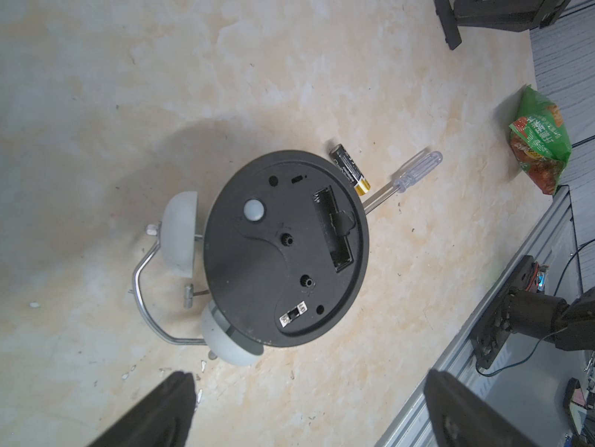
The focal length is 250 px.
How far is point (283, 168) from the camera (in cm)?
14.7
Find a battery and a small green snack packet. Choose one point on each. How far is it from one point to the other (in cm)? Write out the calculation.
Battery: at (340, 155), depth ≈ 21.7 cm
Small green snack packet: at (540, 143), depth ≈ 33.5 cm
Difference across the image ≈ 29.2 cm
Depth difference = 33.5 - 21.7 = 11.8 cm
Total distance = sqrt(difference across the image^2 + depth difference^2) = sqrt(29.2^2 + 11.8^2) = 31.5 cm
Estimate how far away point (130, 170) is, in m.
0.154
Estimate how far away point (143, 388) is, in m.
0.165
